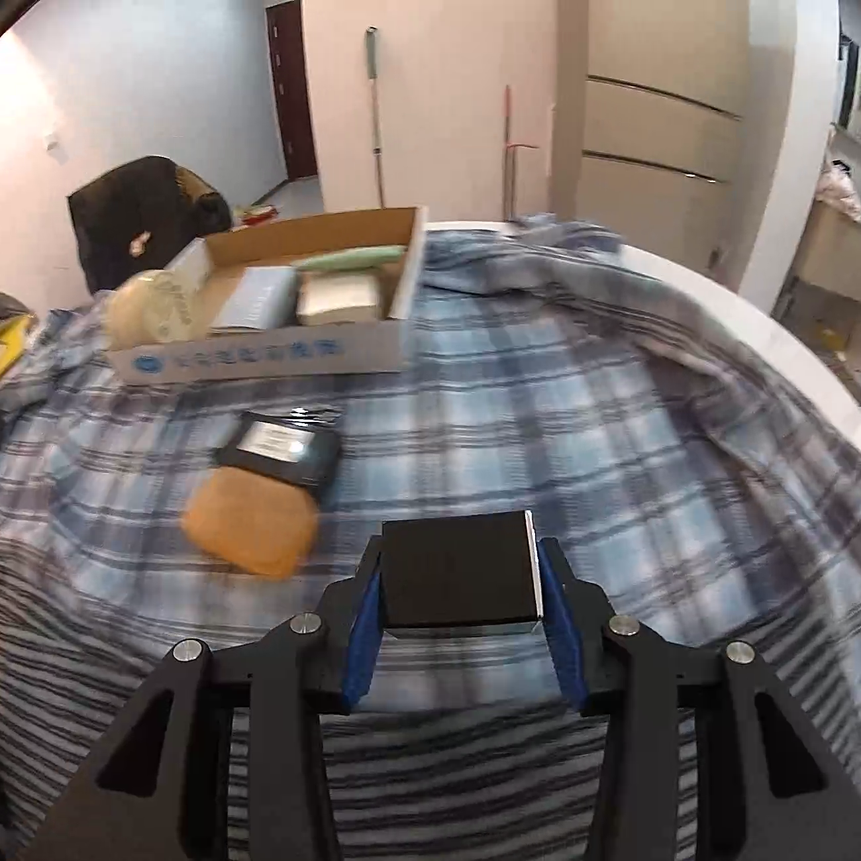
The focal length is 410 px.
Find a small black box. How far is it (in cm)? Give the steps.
Position in the image: (461, 573)
Opposite edges: (380, 583), (537, 570)
Size in pixels = √((537 - 380)² + (583 - 570)²) = 158 px
Physical size ≈ 3.9 cm
Depth = focal length · physical size / size in pixels = 410 · 3.9 / 158 = 10.1 cm
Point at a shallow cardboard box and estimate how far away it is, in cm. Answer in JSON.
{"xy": [263, 363], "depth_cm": 22.9}
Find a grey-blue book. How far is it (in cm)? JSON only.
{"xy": [256, 299], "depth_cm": 24.1}
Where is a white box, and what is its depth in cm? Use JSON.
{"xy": [339, 299], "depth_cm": 22.9}
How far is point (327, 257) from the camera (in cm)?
22.9
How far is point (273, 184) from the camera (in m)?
3.119
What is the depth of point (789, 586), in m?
0.143
